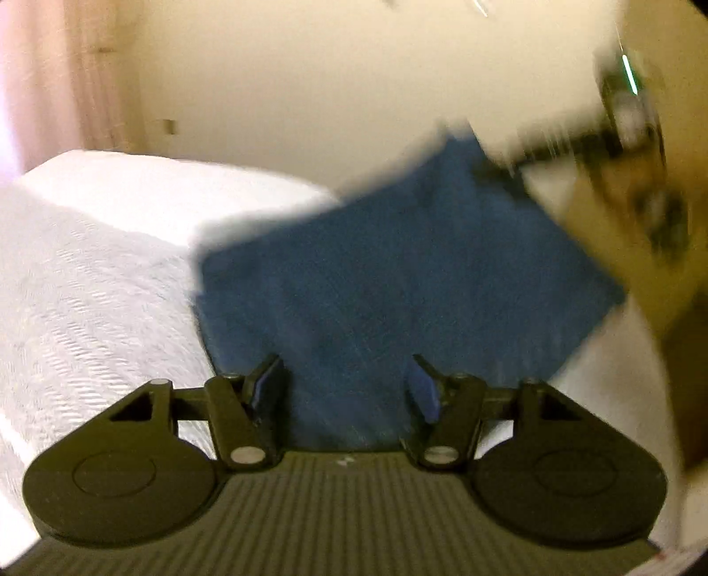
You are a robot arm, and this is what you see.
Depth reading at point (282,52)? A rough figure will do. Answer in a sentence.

It's roughly 1075 mm from the lens.

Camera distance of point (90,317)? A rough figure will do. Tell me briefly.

Somewhere near 300 mm.

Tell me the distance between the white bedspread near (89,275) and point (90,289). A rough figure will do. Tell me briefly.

Around 33 mm.

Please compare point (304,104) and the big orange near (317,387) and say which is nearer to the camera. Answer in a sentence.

I don't see a big orange.

